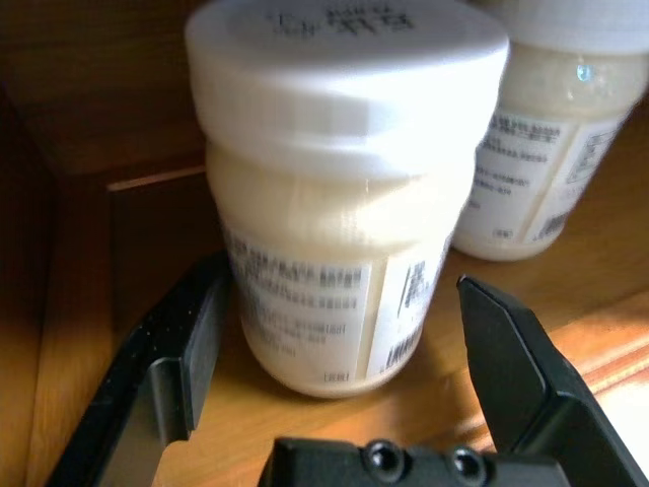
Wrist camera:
depth to point <393, 156>: 6 cm
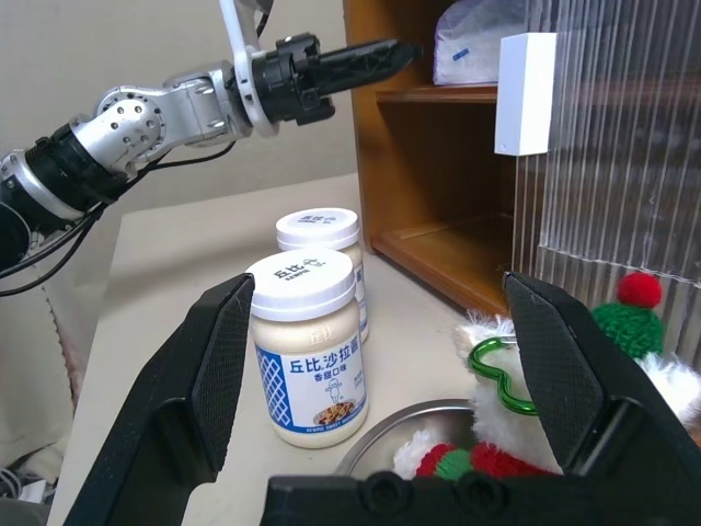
depth to point <502, 91>: 23 cm
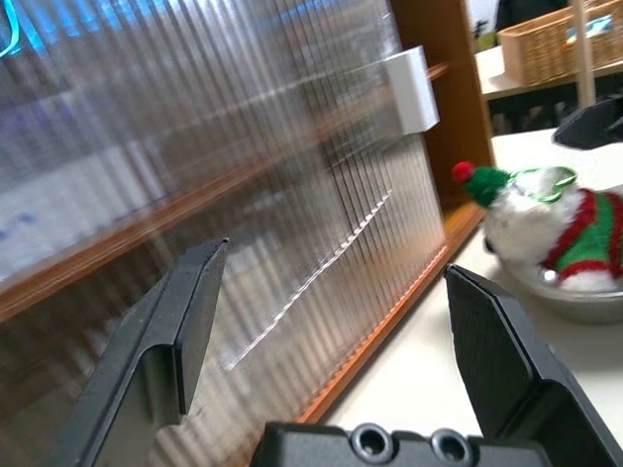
depth to point <224, 230>: 20 cm
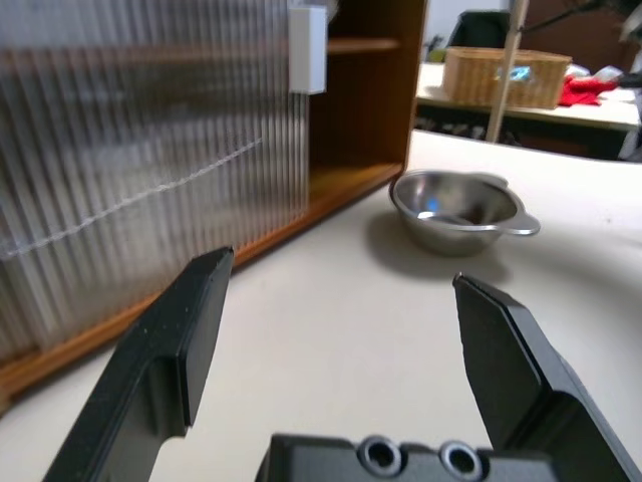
depth to point <156, 59>: 21 cm
